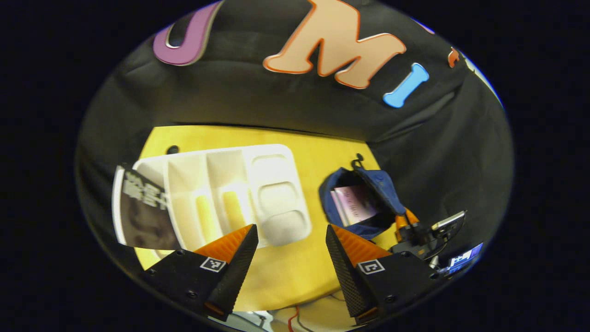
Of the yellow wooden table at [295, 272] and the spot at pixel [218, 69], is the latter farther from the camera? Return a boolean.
False

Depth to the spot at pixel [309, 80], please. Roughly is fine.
Approximately 0.32 m

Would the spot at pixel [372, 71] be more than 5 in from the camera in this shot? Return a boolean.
True

